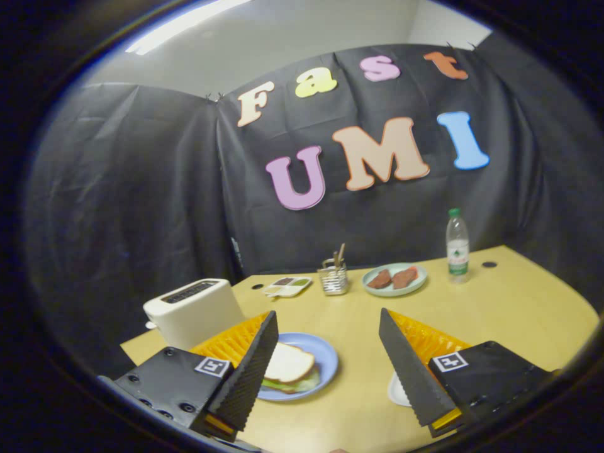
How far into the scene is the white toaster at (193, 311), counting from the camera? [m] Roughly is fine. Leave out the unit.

0.35

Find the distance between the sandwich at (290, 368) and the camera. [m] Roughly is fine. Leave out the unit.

0.26

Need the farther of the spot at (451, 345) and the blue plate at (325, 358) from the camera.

blue plate at (325, 358)

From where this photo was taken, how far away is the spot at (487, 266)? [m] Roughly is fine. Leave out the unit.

0.46

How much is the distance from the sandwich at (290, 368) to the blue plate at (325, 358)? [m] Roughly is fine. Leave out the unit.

0.07

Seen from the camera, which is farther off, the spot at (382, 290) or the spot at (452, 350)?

spot at (382, 290)

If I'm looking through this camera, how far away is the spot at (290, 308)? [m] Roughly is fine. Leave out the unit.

0.58

